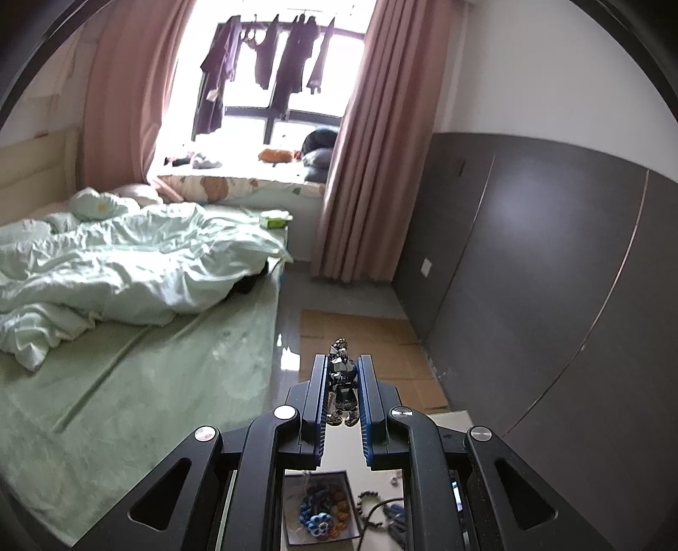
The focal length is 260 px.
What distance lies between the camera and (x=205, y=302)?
63.8cm

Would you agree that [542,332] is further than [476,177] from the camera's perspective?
No

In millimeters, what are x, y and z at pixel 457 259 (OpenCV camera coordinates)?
(559, -172, 1168)

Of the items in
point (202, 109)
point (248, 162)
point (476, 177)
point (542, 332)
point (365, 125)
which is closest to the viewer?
point (542, 332)

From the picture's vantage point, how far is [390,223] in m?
1.623

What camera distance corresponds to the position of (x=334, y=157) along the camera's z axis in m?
1.390

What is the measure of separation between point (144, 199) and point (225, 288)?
1.023 m

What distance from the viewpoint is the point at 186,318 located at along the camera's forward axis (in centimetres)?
59.9

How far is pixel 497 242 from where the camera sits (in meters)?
0.895

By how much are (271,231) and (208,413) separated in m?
0.995

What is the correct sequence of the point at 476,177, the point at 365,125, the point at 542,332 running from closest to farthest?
the point at 542,332, the point at 476,177, the point at 365,125

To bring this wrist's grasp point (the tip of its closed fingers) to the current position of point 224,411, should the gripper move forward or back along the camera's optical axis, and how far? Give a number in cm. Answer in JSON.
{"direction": "forward", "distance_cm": 29.2}

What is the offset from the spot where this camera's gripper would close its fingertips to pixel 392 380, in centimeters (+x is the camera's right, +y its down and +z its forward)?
(23.9, 36.5, 102.7)

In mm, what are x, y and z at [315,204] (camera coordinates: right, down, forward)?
(-170, -588, 1618)

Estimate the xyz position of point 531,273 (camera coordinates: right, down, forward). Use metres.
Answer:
(0.646, -0.072, 0.715)

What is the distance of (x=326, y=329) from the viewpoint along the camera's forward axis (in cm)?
139.2

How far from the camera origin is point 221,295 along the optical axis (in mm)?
675

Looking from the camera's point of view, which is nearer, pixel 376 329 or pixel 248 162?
pixel 376 329

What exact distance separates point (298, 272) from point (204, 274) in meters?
1.190

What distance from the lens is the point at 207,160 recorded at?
1.602m

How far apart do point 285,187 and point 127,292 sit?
1.250m

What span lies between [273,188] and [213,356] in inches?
51.00

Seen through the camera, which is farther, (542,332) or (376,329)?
(376,329)

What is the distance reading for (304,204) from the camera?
1.614 m

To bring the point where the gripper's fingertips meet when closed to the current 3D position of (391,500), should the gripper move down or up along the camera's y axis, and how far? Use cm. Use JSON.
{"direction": "down", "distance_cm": 31.1}

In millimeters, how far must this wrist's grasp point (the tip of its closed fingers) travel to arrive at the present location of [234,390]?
433

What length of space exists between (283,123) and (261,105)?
296mm
